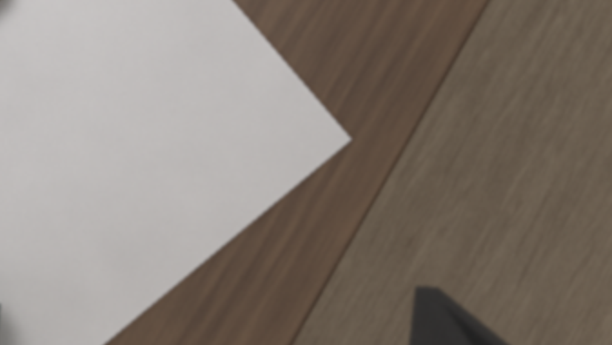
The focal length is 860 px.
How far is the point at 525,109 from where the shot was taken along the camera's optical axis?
1.274 m

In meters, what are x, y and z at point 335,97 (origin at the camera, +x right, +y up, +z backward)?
(0.014, 0.038, -0.438)

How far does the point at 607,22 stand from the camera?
51.33 inches

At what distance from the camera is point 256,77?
434 mm

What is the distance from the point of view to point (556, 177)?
126.6 centimetres

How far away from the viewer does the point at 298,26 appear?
0.441 metres

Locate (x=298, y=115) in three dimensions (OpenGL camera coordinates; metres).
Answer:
(-0.004, 0.029, -0.434)

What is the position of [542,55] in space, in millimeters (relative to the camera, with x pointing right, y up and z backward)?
(339, 171, -1287)

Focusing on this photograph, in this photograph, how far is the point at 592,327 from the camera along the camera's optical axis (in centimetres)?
124.5

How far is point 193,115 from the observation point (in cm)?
42.8

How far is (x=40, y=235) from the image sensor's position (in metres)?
0.412

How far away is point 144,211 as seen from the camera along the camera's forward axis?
1.376 ft
